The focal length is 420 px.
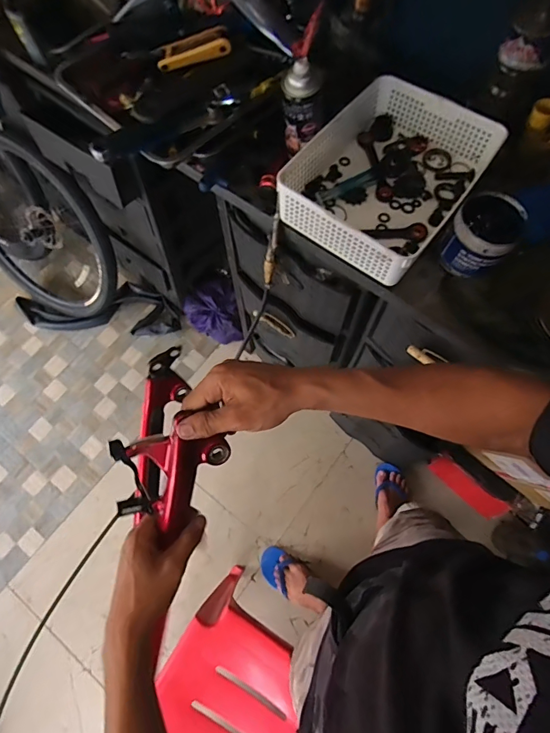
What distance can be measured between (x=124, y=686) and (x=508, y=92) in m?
0.918

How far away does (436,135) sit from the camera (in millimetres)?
745

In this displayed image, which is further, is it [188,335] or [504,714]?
[188,335]

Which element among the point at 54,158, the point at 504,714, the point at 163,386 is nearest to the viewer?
the point at 504,714

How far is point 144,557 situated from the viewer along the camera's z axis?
433 millimetres

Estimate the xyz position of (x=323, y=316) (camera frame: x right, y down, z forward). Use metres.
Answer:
(0.103, -0.107, 0.882)

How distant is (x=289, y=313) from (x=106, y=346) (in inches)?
37.17

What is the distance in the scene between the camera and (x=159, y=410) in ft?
1.850

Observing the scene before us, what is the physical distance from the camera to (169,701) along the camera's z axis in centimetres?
85.0

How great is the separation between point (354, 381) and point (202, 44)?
69.9 cm

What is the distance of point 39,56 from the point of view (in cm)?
85.5

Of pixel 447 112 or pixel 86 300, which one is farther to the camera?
pixel 86 300

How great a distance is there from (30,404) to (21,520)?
40.5 centimetres

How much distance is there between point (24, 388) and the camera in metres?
1.568

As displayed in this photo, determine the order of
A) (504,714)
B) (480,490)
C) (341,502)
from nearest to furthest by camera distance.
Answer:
(504,714) < (480,490) < (341,502)

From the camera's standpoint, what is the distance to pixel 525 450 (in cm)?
38.4

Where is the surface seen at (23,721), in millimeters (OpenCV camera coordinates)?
(-730, 1031, 1211)

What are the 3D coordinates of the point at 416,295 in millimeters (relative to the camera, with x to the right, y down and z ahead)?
(230, -116, 677)

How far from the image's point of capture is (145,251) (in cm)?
136.4

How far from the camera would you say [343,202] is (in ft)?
2.337

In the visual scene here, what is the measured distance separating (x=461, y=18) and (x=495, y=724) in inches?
33.91

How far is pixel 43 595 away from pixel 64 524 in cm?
21.4

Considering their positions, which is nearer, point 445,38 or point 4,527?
point 445,38
